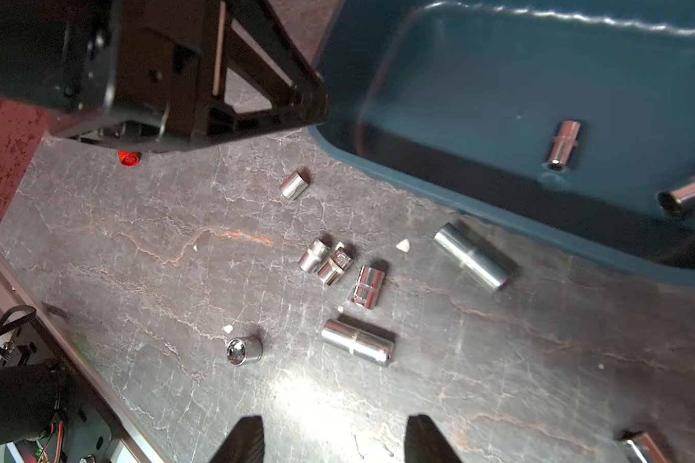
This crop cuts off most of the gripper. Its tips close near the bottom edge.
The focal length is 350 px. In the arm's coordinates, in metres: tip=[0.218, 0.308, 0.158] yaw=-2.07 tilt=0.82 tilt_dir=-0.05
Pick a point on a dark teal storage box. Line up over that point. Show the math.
Dark teal storage box: at (661, 41)
Spot straight below the gripper: (422, 381)
Offset right in the image ~ 0.149 m
Offset up in the image ~ 0.184 m
Image right, in the arm's axes = (cos(yaw), sin(yaw)) = (cos(-2.07), sin(-2.07)) = (-0.479, -0.878)
Image up, in the arm's axes = (-sin(yaw), cos(yaw)) = (0.878, -0.479)
Move = offset right * image right + offset up * image up = 0.149 * (-0.479, -0.878) + 0.184 * (0.878, -0.479) = (0.090, -0.219) m
Goal = tip + move = (0.218, 0.308) + (0.090, -0.219) = (0.308, 0.089) m
Length of the move = sqrt(0.090**2 + (-0.219)**2) = 0.237 m
Already lined up (within 0.02 m)? 0.237 >= 0.02, so no
